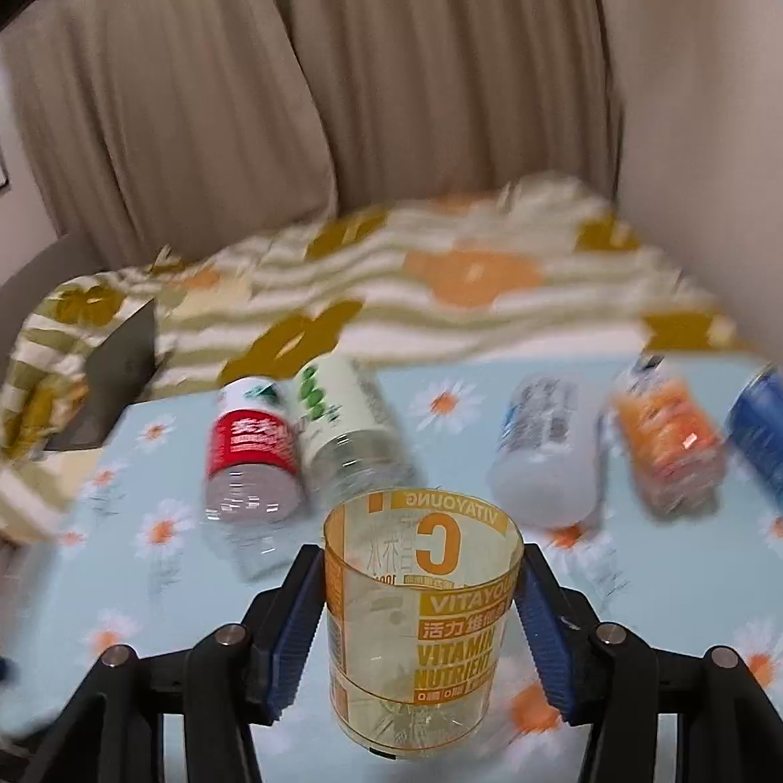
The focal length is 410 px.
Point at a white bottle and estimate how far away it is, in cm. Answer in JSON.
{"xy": [546, 470], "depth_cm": 20.3}
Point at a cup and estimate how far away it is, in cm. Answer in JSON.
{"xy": [413, 636], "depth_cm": 9.5}
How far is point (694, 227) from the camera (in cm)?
73.9
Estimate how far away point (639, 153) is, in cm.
85.4
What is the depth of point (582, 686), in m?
0.062
